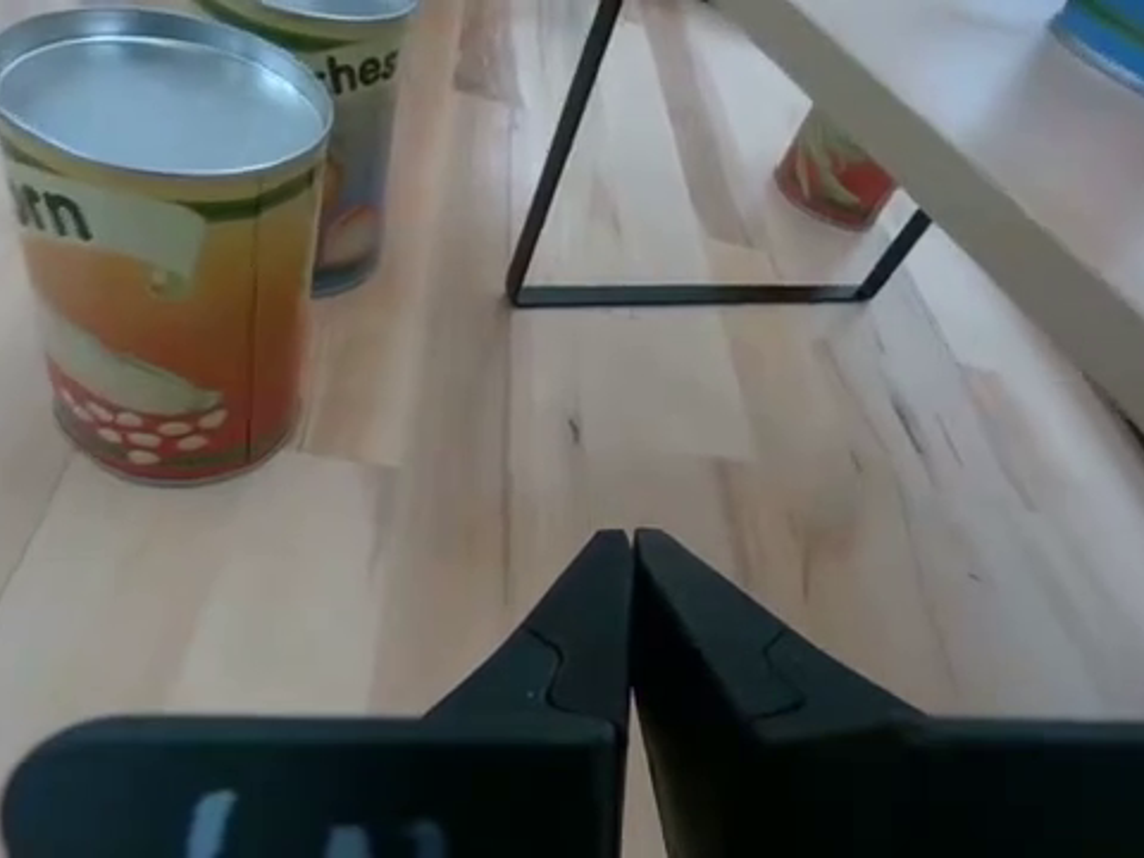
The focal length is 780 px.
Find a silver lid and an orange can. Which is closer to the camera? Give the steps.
Silver lid: pixel (158, 94), depth ~ 16.4 cm
Orange can: pixel (837, 182), depth ~ 41.6 cm
Compare the depths: 16.4 < 41.6
Closer to the camera: silver lid
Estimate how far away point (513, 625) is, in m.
0.21
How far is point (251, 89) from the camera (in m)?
0.17
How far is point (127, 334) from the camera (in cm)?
17.1
